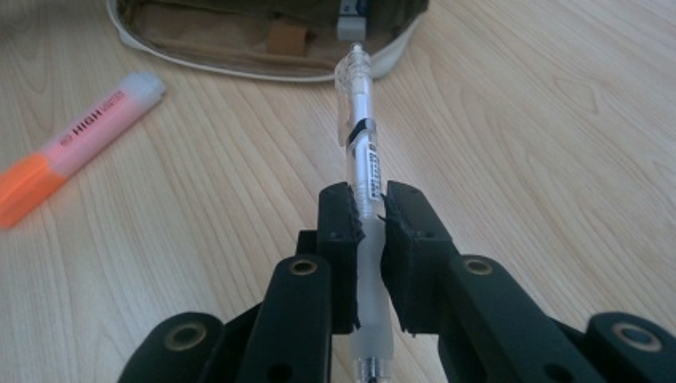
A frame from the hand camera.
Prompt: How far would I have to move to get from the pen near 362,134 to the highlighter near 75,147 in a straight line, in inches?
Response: 7.4 in

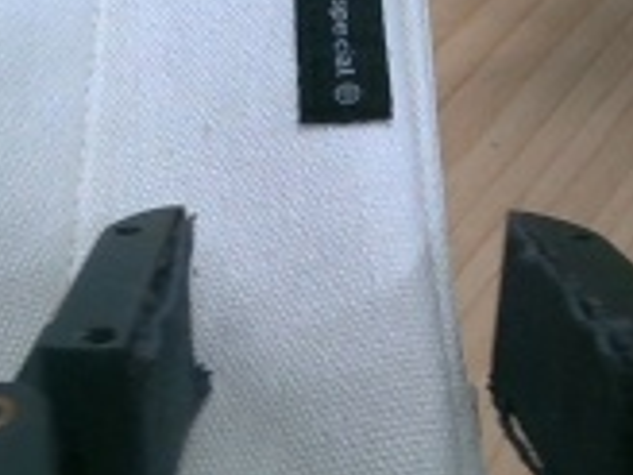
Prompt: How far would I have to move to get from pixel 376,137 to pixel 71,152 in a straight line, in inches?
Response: 1.9 in

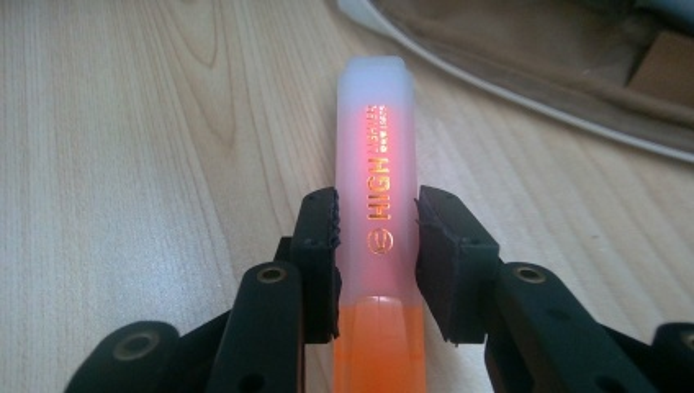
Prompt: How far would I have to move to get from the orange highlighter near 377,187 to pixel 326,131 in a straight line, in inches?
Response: 2.1 in

